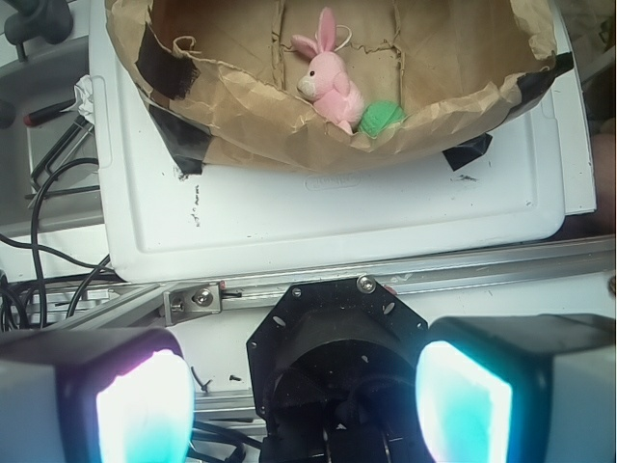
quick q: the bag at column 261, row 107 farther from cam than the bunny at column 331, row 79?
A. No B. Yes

A.

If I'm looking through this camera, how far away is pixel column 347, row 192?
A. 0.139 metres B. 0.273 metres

B.

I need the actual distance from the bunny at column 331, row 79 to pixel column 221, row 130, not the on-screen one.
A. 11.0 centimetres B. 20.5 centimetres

A.

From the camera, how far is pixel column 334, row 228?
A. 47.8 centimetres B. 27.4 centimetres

B.

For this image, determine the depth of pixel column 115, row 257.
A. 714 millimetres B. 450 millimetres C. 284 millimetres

C.

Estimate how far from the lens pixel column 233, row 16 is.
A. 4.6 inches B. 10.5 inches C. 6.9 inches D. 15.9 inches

B.

